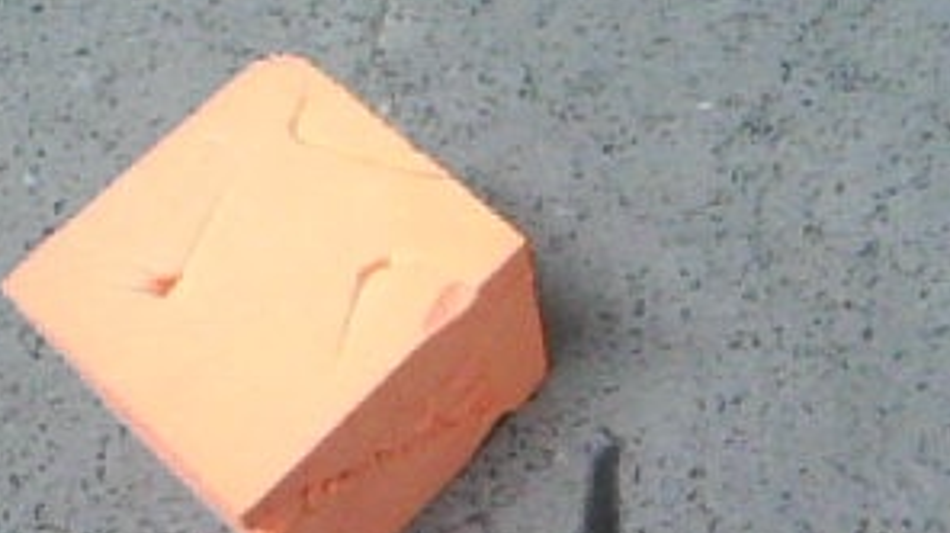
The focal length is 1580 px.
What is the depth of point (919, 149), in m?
0.322
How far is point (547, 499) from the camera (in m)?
0.294
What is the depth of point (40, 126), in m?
0.340
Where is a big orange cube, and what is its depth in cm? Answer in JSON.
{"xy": [290, 297], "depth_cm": 25.0}
